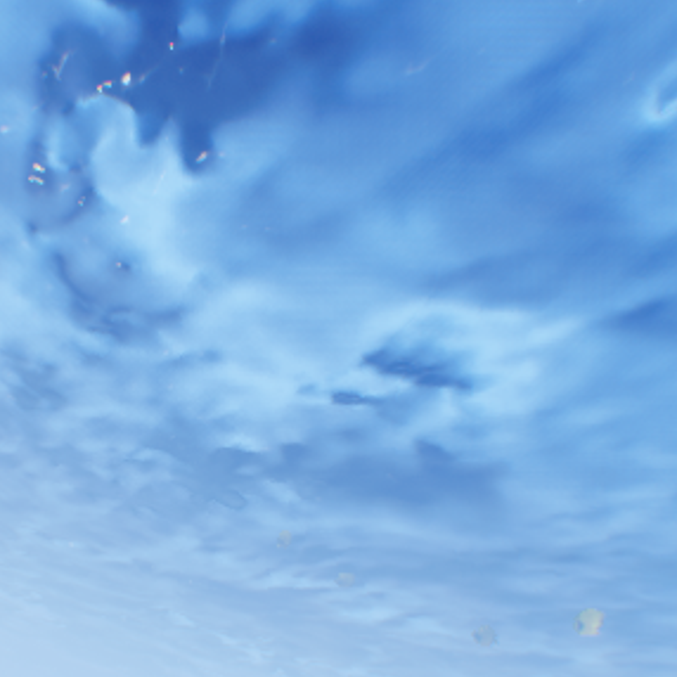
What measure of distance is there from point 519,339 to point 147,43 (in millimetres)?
6492

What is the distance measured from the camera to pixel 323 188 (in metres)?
10.1

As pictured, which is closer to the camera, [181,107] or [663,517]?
[181,107]

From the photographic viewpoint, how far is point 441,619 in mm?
23665

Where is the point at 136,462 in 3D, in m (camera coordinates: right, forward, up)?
(-5.04, 18.17, -3.08)

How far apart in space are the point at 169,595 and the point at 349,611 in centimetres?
793

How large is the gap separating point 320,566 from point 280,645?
12.0 meters

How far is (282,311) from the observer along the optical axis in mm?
12204

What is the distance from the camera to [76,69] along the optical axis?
9107 millimetres

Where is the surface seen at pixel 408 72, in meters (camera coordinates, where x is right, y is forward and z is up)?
(0.60, 8.67, 2.61)

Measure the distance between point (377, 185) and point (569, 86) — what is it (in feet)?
7.42

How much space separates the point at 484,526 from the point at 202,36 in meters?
12.4

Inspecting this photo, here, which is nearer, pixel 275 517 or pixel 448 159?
pixel 448 159

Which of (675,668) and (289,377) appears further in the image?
(675,668)

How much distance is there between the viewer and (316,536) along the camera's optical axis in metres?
19.9

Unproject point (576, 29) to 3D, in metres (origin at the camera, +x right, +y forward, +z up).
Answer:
(2.03, 8.14, 2.69)

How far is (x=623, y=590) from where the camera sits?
18.9m

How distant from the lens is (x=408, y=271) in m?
11.1

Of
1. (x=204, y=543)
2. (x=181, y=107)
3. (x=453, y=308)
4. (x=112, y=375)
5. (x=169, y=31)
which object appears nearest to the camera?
(x=169, y=31)

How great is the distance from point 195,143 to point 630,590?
15018mm

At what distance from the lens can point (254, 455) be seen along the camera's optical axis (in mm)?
16590

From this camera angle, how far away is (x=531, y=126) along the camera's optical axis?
9.02m

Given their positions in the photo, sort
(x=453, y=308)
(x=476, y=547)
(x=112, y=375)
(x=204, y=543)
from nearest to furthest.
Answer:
(x=453, y=308) < (x=112, y=375) < (x=476, y=547) < (x=204, y=543)
